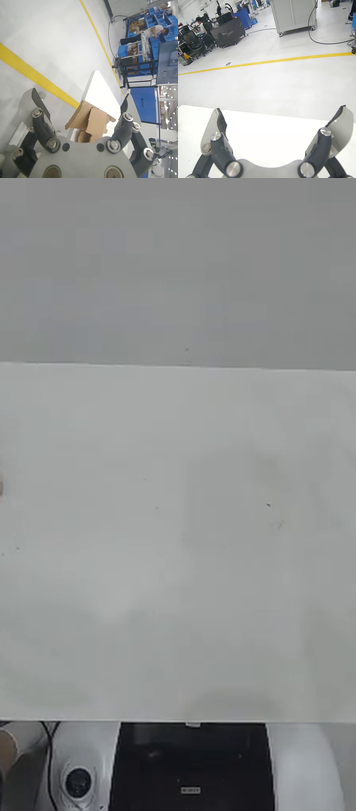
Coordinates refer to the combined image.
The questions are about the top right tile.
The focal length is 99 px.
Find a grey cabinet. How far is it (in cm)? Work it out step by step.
Position in the image: (293, 13)
Endpoints: (273, 17), (316, 17)
Span in pixels = 316 - 273 = 43 px
True span ≈ 96.0 cm
Depth = focal length · true span / span in pixels = 99 · 96.0 / 43 = 221.0 cm
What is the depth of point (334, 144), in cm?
7.7
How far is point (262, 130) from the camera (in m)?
0.37
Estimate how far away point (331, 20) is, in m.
2.44
